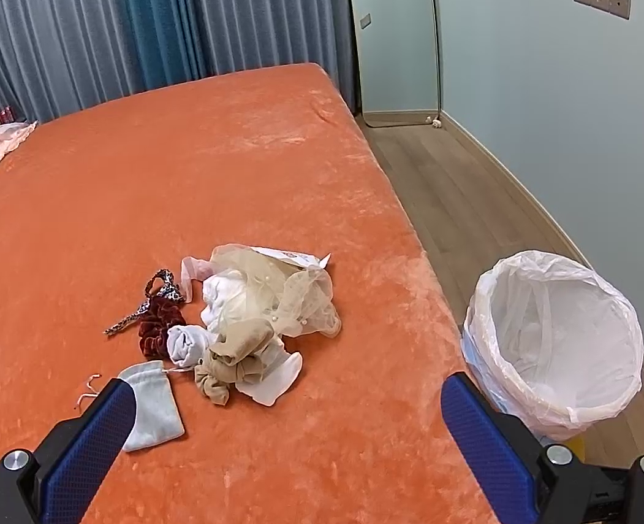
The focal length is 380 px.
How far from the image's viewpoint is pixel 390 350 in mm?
415

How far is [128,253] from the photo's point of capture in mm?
585

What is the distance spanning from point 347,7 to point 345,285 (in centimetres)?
187.5

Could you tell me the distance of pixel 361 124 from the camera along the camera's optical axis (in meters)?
2.112

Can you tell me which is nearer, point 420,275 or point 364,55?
point 420,275

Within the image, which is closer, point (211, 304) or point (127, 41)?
point (211, 304)

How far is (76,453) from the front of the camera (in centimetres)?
6.9

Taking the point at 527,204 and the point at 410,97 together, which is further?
the point at 410,97

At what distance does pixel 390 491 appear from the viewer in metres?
0.294

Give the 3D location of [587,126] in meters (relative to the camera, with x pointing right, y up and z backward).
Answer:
(0.891, 0.445, -0.962)

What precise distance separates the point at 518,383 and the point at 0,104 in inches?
113.42

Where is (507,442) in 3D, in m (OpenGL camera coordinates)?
(0.048, -0.045, -0.079)

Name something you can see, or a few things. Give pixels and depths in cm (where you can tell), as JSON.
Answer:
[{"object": "white liner", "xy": [554, 335], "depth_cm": 51.1}, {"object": "mirror", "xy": [392, 35]}, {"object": "dark red scrunchie", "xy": [156, 326], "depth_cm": 44.1}, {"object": "orange bed", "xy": [162, 188], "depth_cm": 74.2}, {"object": "grey pouch", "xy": [156, 409], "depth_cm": 35.3}]

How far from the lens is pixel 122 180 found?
31.44 inches

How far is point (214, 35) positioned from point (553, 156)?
68.05 inches

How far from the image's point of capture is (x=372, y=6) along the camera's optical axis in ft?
5.699

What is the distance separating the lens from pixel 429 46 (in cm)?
190.6

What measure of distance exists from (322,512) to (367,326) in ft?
0.728
